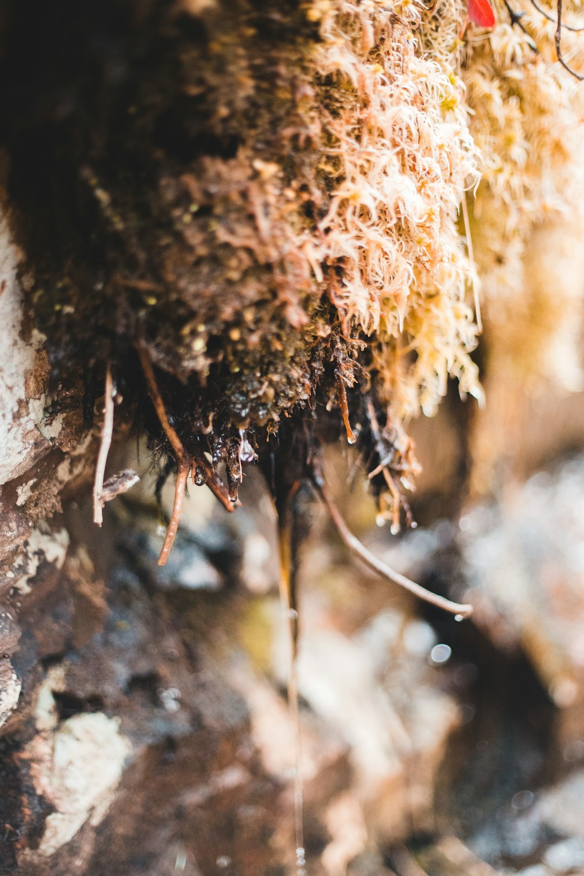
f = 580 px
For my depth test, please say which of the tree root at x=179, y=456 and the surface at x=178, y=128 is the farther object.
tree root at x=179, y=456
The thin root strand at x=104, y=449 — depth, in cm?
15.7
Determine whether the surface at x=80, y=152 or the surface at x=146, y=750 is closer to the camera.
surface at x=80, y=152
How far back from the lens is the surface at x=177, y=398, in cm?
17.1
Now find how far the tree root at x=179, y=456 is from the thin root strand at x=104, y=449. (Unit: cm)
2.4
